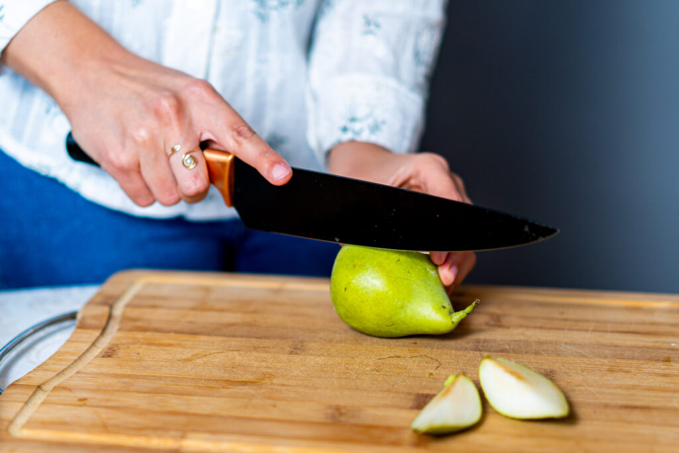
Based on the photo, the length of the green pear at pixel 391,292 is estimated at 9 cm.
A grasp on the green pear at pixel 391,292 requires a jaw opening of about 6 cm.
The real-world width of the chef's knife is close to 4 cm.
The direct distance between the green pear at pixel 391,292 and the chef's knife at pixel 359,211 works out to 7 cm.
